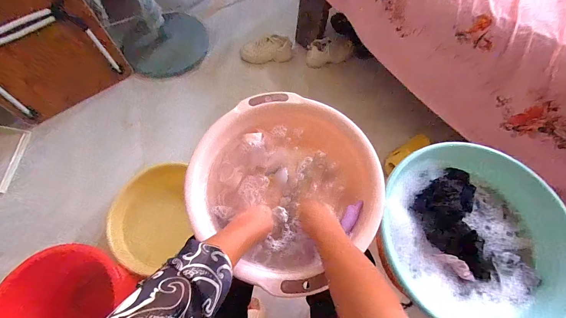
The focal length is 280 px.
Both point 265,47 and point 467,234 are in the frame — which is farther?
point 265,47

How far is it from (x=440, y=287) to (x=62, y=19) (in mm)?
1475

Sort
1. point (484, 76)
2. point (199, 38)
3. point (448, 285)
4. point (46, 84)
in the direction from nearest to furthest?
point (448, 285) < point (484, 76) < point (46, 84) < point (199, 38)

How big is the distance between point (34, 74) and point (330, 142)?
1251 mm

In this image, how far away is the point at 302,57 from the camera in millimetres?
1321

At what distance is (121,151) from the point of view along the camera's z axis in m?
1.212

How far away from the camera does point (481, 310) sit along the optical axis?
1.590 feet

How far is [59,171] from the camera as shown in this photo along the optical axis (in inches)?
44.41

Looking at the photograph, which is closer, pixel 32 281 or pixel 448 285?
pixel 448 285

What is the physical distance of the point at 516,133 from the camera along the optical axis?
0.846 meters

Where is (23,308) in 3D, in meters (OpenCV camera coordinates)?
(-0.605, 0.349, 0.642)

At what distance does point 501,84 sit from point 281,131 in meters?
0.691

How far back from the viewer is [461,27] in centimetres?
77.8

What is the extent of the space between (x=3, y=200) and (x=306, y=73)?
1.297 metres

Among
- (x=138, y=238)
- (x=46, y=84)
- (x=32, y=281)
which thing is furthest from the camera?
(x=46, y=84)

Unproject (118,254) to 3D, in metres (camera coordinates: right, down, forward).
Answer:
(-0.505, 0.294, 0.846)

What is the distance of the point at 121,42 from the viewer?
1255 mm

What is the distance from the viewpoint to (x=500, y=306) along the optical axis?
0.495 metres

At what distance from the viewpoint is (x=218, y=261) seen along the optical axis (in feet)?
1.197

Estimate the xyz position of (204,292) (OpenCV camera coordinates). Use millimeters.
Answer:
(-93, 158, 327)

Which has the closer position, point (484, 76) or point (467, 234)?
point (467, 234)

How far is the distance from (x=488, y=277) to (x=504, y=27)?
624mm

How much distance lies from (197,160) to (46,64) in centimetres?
104.2
